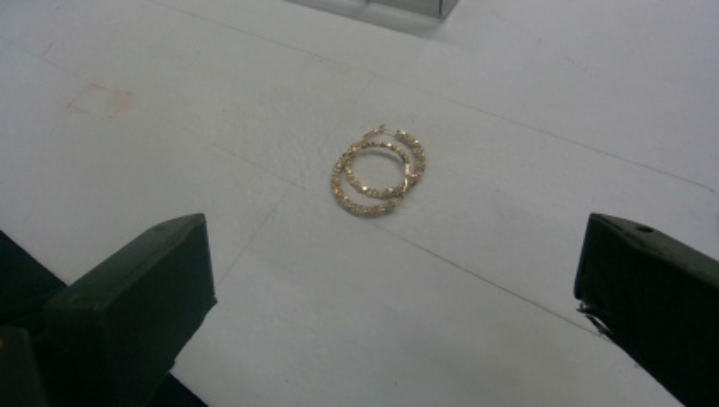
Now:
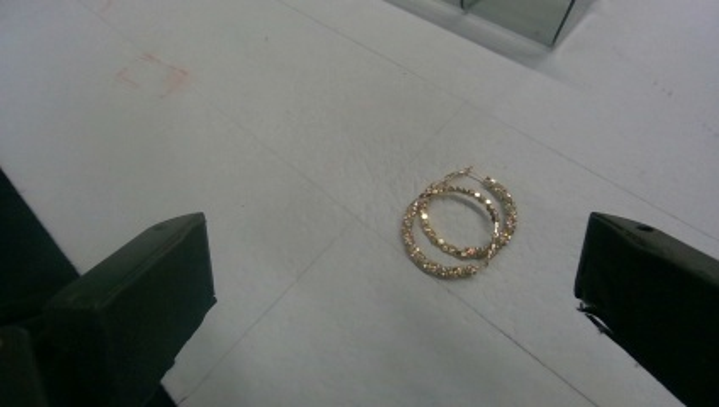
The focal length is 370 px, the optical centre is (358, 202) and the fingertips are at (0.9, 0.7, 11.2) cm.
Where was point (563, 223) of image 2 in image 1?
[465, 155]
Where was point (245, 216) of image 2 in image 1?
[198, 201]
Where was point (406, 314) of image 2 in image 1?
[342, 251]
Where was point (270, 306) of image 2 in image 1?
[228, 268]
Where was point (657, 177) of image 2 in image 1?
[536, 106]
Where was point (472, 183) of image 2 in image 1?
[386, 138]
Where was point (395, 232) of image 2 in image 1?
[326, 188]
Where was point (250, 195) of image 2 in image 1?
[200, 184]
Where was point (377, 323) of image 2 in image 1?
[319, 263]
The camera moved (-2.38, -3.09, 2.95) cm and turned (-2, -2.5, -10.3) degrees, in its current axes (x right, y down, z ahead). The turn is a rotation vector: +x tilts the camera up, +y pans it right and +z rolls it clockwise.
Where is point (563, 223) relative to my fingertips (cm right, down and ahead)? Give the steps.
Same point in image 1: (465, 155)
Lens distortion: small
With the camera's turn undone = (465, 155) rotated by (2, 2.5, 10.3) degrees = (491, 163)
Disparity in x = 491 - 563 = -72 px
Pixels from centre = 491 - 358 = 133 px
Depth = (focal length * move right - pixels from centre * move ahead) / disparity = (370 * (-2.38) - 133 * 2.95) / (-72) = (-880.6 - 392.35) / (-72) = -1272.95 / (-72) = 17.7 cm
Right of the camera = (x - centre x) * depth / focal length = (563 - 358) * 17.7 / 370 = 9.8 cm
Down from the camera = (y - centre y) * depth / focal length = (223 - 202) * 17.7 / 370 = 1.0 cm
From the fingertips = (right, down, depth) - fingertips = (9.8, 1.0, 17.7) - (0.9, 0.7, 11.2) = (8.9, 0.3, 6.5) cm
Would closing now pinch that exact spot? no
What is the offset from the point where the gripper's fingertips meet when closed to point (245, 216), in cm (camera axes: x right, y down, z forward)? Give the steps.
Same point in image 1: (198, 201)
Lens distortion: small
With the camera's turn undone = (198, 201) rotated by (2, 2.5, 10.3) degrees = (220, 162)
Disparity in y = 162 - 216 = -54 px
Pixels from centre = 162 - 202 = -40 px
Depth = (focal length * move down - pixels from centre * move ahead) / disparity = (370 * (-3.09) - (-40) * 2.95) / (-54) = (-1143.3 - (-118)) / (-54) = -1025.3 / (-54) = 19.0 cm
Right of the camera = (x - centre x) * depth / focal length = (245 - 358) * 19.0 / 370 = -5.8 cm
Down from the camera = (y - centre y) * depth / focal length = (216 - 202) * 19.0 / 370 = 0.7 cm
From the fingertips = (right, down, depth) - fingertips = (-5.8, 0.7, 19.0) - (0.9, 0.7, 11.2) = (-6.7, 0.0, 7.8) cm
Would closing now pinch that exact spot? no
